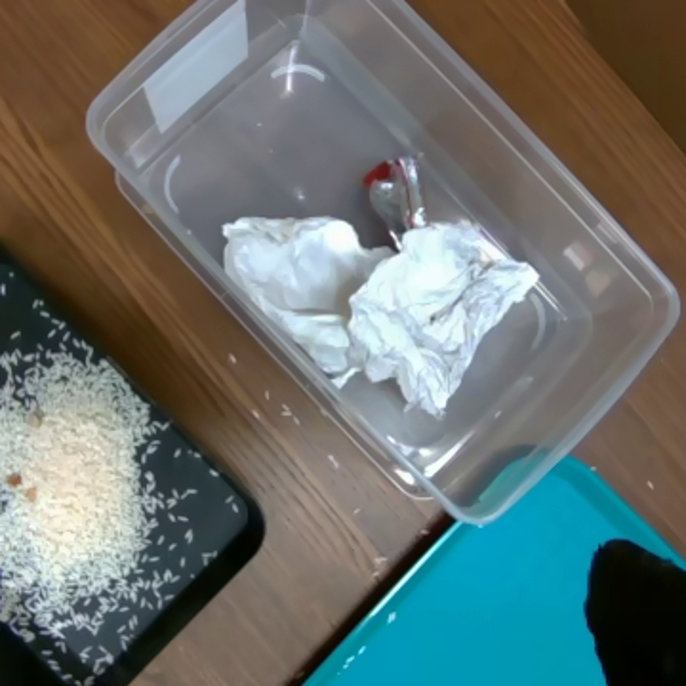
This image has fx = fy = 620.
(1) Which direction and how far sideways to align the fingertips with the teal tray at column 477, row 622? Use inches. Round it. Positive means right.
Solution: +5
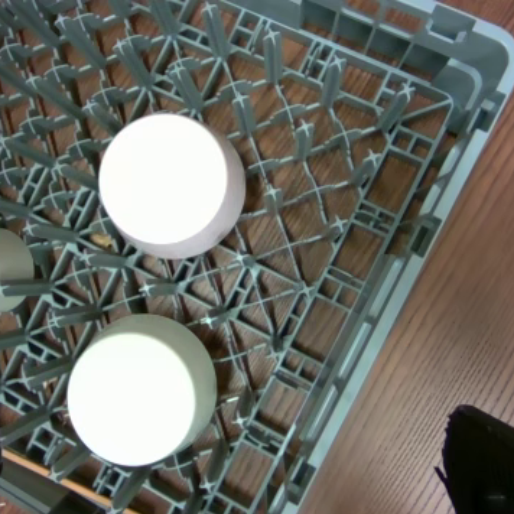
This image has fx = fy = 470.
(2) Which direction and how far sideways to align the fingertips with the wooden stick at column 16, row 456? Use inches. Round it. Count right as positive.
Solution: -7
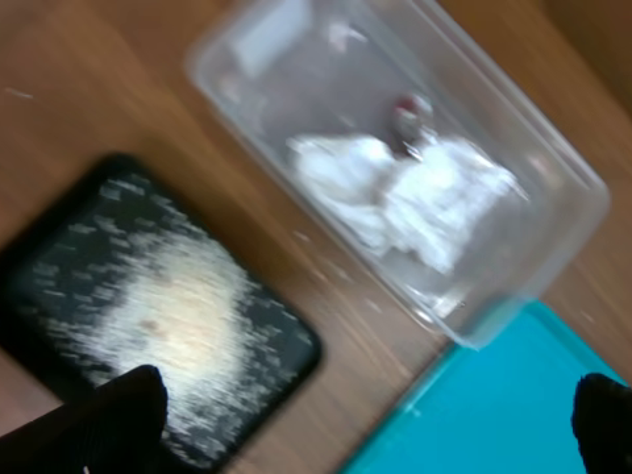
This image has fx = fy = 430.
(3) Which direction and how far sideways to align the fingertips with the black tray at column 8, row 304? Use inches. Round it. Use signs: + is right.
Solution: -13
